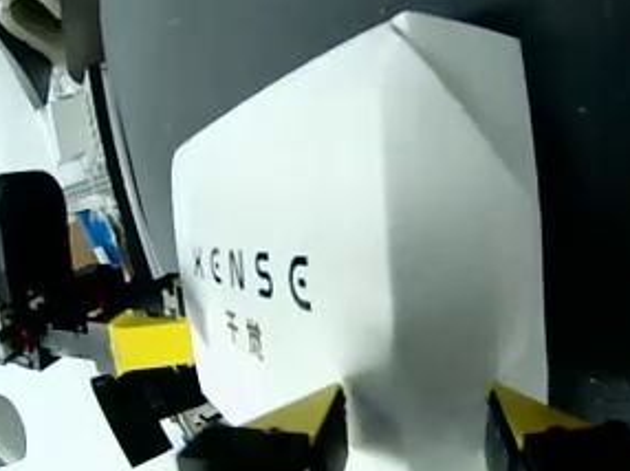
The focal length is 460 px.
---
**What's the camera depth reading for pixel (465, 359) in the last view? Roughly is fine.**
I'd say 10 cm.

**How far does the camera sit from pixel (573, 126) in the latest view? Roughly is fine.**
Depth: 10 cm.

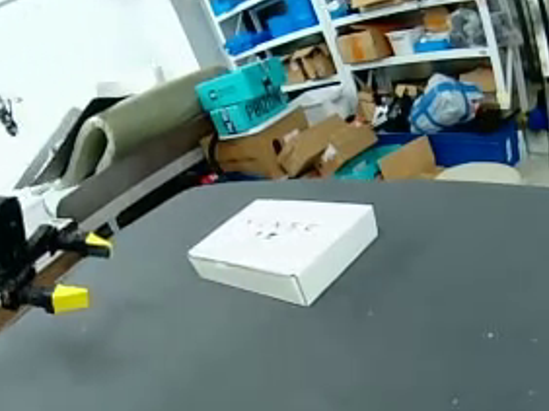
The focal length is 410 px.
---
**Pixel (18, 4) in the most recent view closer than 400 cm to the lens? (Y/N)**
Y

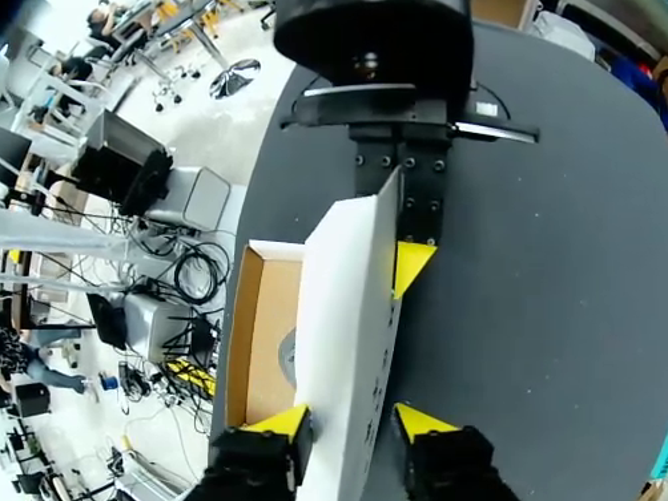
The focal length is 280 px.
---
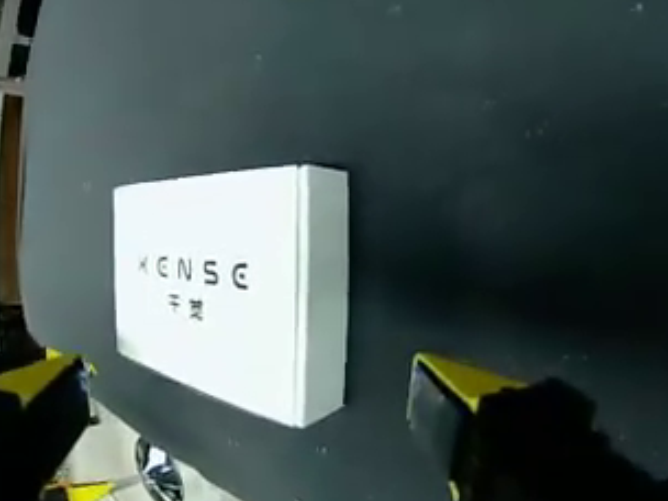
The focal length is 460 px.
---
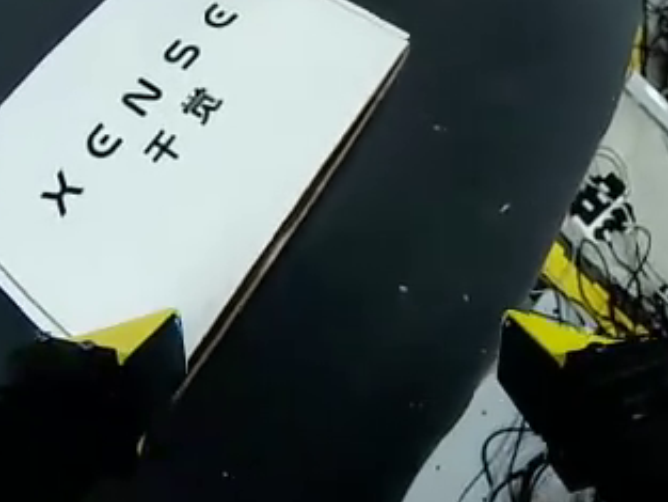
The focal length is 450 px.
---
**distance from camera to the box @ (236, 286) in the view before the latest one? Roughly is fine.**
Maybe 27 cm.

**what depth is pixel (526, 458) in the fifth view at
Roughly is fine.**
I'd estimate 84 cm.

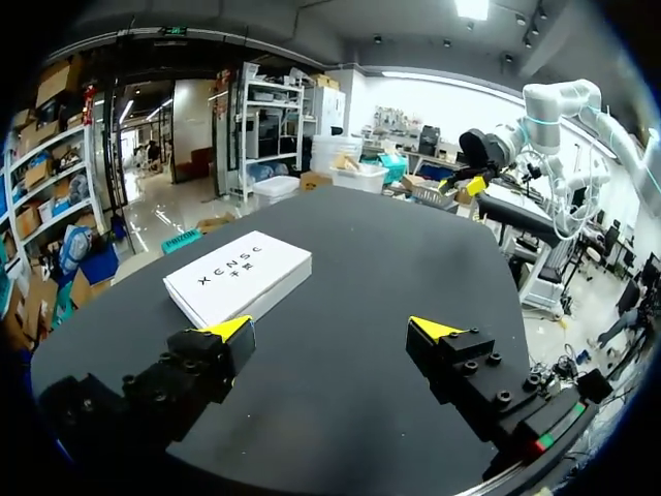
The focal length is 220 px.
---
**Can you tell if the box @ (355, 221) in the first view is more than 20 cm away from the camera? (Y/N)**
N

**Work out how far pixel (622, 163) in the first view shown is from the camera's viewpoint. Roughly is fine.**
9 cm or so.

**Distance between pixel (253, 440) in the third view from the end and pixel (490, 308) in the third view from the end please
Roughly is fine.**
About 20 cm, straight-line.

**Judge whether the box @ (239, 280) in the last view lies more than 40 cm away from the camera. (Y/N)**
N

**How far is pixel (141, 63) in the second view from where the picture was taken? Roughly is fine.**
Somewhere near 347 cm.

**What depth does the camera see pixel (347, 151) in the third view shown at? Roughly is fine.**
I'd estimate 30 cm.

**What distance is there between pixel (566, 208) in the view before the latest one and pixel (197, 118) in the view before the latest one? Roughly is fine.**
Roughly 20 cm in a straight line.

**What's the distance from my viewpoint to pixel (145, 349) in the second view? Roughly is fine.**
Maybe 45 cm.

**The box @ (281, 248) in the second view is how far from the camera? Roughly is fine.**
That's 47 cm.

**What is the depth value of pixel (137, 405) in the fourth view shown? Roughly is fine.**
Around 43 cm.

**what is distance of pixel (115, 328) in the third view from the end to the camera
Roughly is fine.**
About 44 cm from the camera.

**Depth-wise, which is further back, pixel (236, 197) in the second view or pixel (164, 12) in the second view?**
My answer is pixel (164, 12) in the second view.

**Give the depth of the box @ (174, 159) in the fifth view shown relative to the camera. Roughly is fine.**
The camera is 17 cm from the box @ (174, 159) in the fifth view shown.

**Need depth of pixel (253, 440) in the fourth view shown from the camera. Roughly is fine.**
Depth: 33 cm.

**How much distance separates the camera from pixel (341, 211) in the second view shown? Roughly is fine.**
The camera is 50 cm from pixel (341, 211) in the second view shown.

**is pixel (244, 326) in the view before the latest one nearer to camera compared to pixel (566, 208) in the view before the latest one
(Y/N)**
Y

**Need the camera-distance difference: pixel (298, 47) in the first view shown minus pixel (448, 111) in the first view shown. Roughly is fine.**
About 10 cm further away.

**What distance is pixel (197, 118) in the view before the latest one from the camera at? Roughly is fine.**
Around 17 cm.

